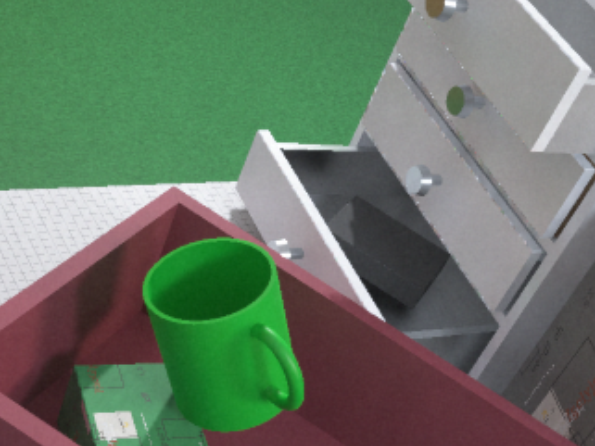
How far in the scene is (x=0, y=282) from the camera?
2.757 feet

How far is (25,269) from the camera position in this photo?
2.822 ft

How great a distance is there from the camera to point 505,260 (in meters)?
0.85

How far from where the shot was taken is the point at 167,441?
0.69 meters

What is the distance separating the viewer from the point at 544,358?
867 mm

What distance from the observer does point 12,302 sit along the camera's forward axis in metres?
0.66

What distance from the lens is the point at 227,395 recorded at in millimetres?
667

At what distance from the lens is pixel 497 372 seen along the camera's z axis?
90.8 centimetres

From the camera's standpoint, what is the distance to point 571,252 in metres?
0.82
